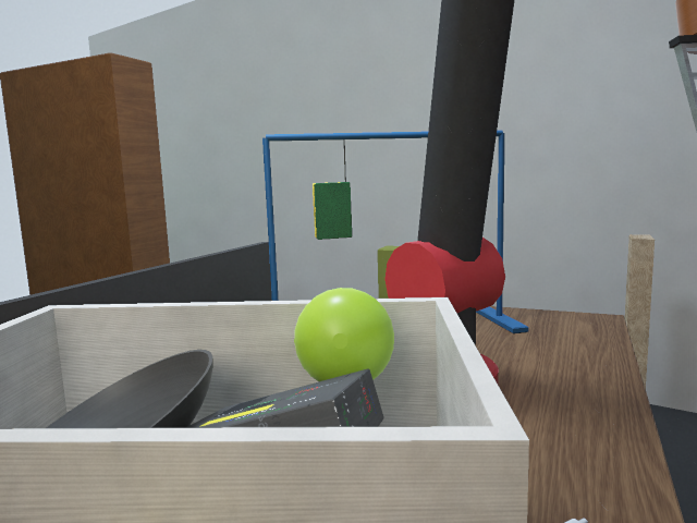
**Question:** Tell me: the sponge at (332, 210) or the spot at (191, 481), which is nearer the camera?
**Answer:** the spot at (191, 481)

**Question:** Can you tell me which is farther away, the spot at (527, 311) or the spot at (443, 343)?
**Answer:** the spot at (527, 311)

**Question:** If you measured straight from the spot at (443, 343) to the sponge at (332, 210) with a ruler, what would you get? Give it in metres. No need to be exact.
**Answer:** roughly 0.49 meters

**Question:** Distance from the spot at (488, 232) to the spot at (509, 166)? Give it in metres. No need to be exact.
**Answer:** roughly 0.37 meters

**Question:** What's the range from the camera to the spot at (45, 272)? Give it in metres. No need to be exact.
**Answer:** roughly 1.57 meters

